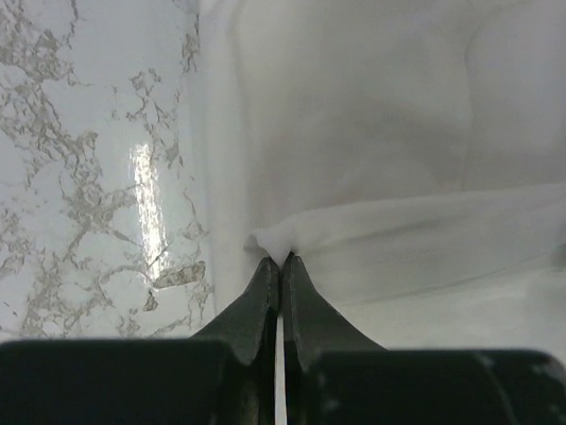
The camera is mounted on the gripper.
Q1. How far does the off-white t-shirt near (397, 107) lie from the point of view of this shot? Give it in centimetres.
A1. Seen from the camera, the off-white t-shirt near (397, 107) lies at a depth of 18.4cm.

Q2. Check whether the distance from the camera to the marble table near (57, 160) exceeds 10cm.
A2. yep

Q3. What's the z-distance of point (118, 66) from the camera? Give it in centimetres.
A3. As far as I can tell, point (118, 66) is 17.5cm from the camera.

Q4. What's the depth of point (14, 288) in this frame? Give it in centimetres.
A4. From the lens, point (14, 288) is about 19.5cm away.

